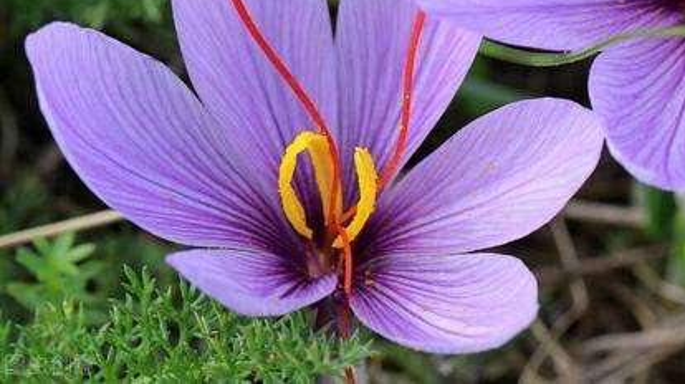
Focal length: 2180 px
**Question:** If I'm looking through this camera, how far away is the petal with purple veins @ column 394, row 4? Tell me briefly.
**Answer:** 0.189 m.

**Question:** In this picture, how far from the camera is the saffron flower @ column 320, row 123? Tell me briefly.
**Answer:** 0.186 m.

